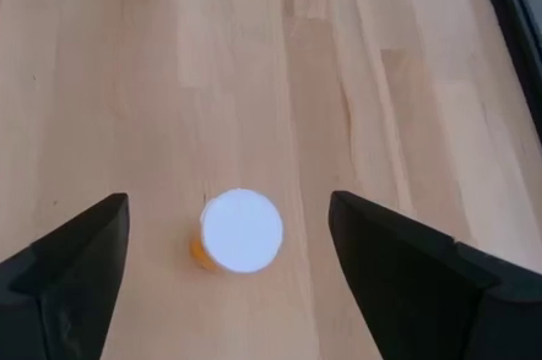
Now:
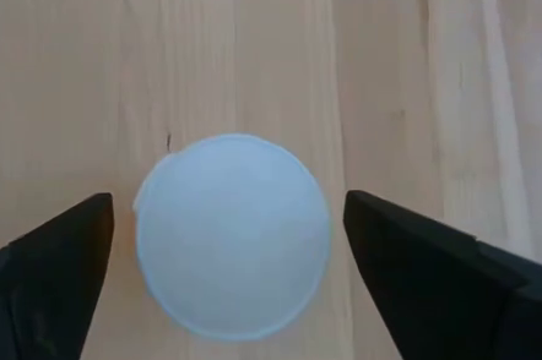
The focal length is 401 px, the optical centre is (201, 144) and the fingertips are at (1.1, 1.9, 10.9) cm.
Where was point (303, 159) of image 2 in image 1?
[276, 205]
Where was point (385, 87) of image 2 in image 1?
[326, 163]
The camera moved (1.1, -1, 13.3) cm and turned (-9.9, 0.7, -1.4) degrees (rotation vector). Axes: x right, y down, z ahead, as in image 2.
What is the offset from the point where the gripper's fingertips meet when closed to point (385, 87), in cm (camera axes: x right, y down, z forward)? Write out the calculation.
Match in image 1: (326, 163)
Lens distortion: small
With the camera's turn undone = (326, 163) rotated by (9.9, -0.7, 1.4) degrees = (322, 97)
Disparity in x = 322 - 385 = -63 px
Pixels from centre = 322 - 201 = 121 px
Depth = (focal length · move right - pixels from centre · move ahead) / disparity = (401 · 1.1 - 121 · 13.3) / (-63) = (441.1 - 1609.3) / (-63) = -1168.2 / (-63) = 18.5 cm
Right of the camera = (x - centre x) · depth / focal length = (385 - 201) · 18.5 / 401 = 8.5 cm
Down from the camera = (y - centre y) · depth / focal length = (87 - 144) · 18.5 / 401 = -2.6 cm
Offset = (right, down, depth) - fingertips = (8.5, -2.6, 18.5) - (1.1, 1.9, 10.9) = (7.4, -4.5, 7.6) cm
Between the fingers? no
